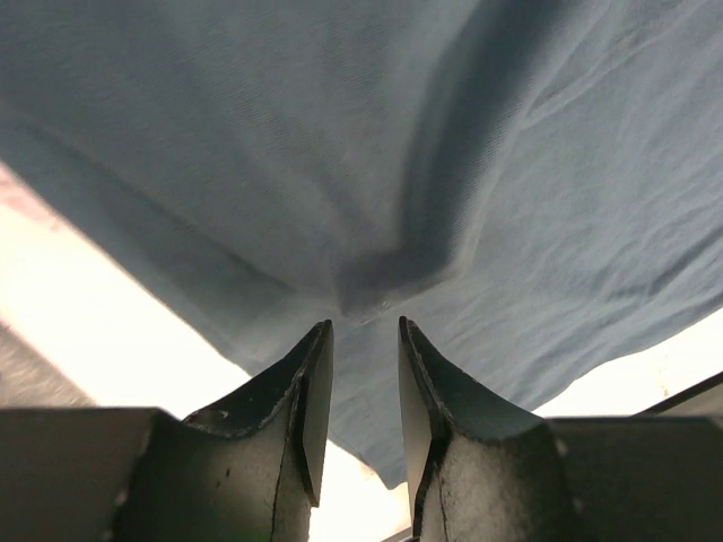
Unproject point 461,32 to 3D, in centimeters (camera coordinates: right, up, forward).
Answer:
(2.5, 6.5, 11.9)

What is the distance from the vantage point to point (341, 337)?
0.611 ft

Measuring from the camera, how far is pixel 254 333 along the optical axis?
0.168m

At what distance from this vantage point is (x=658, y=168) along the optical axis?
0.184m

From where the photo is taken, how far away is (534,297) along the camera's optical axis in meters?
0.214

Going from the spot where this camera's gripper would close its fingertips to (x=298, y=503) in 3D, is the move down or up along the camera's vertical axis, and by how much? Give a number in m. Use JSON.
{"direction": "down", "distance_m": 0.023}

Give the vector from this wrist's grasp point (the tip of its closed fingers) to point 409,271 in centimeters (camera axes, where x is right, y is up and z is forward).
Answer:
(1.6, 1.9, 0.5)

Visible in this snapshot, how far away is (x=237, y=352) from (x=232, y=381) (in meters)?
0.019

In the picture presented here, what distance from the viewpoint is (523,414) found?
7.7cm

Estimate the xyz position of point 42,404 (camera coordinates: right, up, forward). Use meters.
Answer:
(-0.113, -0.046, 0.152)

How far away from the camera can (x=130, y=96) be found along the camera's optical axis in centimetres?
10.3

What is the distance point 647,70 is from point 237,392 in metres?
0.165

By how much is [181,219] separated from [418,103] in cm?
7.7

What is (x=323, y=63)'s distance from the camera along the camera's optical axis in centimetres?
11.3

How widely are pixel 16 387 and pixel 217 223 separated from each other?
3.32 inches

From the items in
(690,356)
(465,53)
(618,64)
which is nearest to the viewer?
(465,53)

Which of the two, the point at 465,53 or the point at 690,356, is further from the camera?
the point at 690,356

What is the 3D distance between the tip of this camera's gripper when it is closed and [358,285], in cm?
1.9

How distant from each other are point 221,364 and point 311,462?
0.307 ft

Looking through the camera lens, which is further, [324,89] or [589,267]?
[589,267]

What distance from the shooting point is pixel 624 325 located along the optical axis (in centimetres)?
25.9

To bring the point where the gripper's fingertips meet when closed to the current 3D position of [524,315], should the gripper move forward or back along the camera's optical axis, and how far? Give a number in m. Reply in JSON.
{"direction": "forward", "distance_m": 0.073}

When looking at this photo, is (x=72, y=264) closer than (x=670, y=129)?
Yes

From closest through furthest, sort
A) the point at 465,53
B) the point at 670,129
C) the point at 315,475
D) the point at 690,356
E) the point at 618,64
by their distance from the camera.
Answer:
1. the point at 315,475
2. the point at 465,53
3. the point at 618,64
4. the point at 670,129
5. the point at 690,356

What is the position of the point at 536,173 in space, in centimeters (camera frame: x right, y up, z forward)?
(6.2, 3.7, 16.3)

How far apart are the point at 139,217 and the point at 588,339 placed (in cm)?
24.2

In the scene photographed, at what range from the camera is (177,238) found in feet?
0.432
